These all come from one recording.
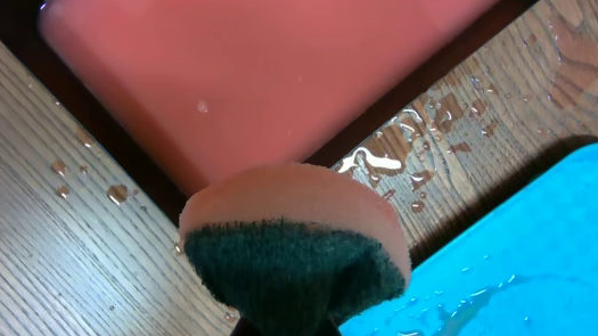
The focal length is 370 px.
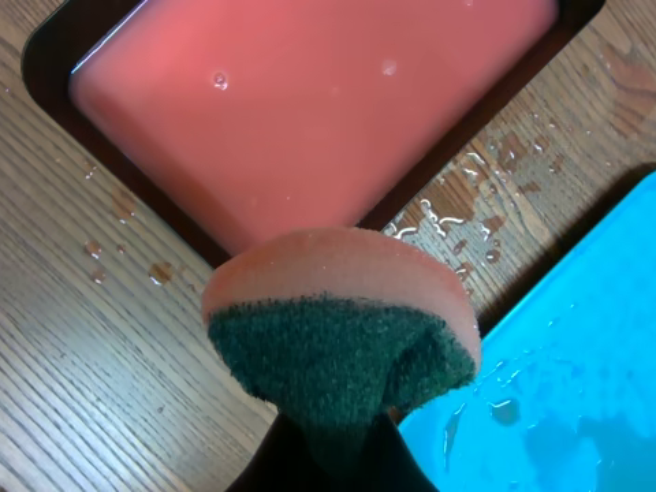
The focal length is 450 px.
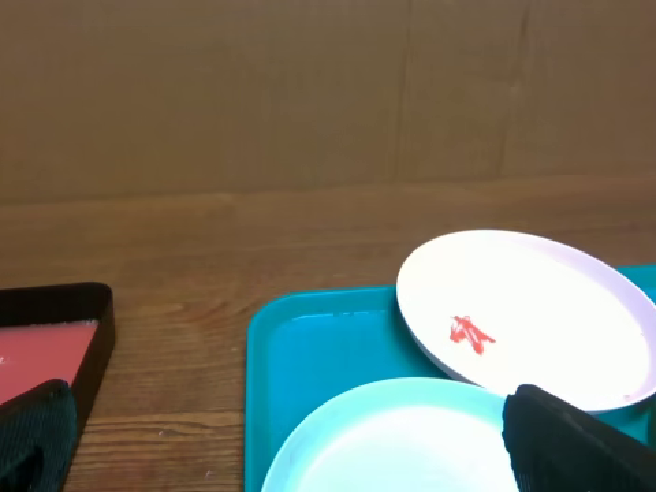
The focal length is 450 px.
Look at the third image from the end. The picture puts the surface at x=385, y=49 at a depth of 24.0 centimeters.
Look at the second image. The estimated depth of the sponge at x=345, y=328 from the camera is 6.9 centimeters.
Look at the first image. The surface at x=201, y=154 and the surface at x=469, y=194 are 19.1 centimeters apart.
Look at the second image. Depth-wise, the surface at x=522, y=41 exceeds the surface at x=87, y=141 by 4.6 centimeters.
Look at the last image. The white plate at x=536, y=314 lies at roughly 36.4 centimeters from the camera.
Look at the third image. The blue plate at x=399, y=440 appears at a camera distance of 27.0 centimeters.
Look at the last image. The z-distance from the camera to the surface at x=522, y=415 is 9.2 centimeters.
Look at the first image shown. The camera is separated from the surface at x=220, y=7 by 22.4 centimeters.
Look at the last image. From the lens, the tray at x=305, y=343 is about 34.5 centimeters away.
